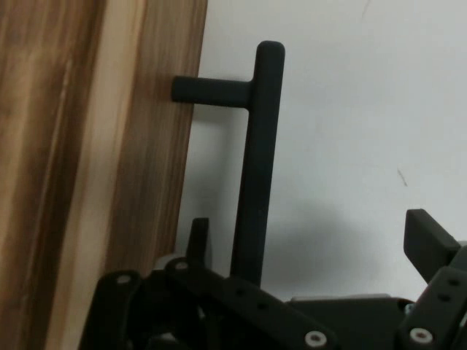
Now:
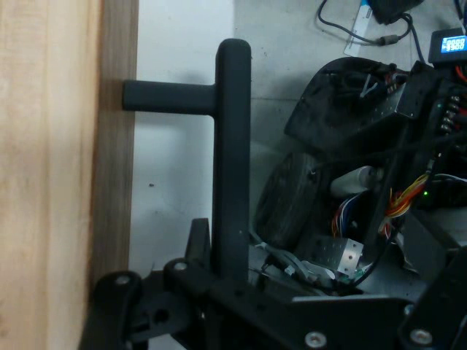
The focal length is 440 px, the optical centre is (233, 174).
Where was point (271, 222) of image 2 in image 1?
out of view
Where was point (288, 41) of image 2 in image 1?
out of view
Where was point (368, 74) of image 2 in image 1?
out of view
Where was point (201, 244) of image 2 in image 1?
on the gripper
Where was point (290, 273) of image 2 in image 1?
out of view
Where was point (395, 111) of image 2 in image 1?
out of view
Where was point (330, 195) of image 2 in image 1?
out of view
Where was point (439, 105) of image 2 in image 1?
out of view
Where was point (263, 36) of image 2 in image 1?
out of view
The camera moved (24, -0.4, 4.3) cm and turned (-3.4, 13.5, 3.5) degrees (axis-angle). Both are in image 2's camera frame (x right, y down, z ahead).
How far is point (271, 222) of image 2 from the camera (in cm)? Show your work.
Match in image 1: out of view, so can't triangulate
Estimated depth ≈ 64.3 cm
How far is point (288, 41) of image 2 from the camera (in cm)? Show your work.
Match in image 1: out of view, so can't triangulate
Estimated depth ≈ 78.4 cm
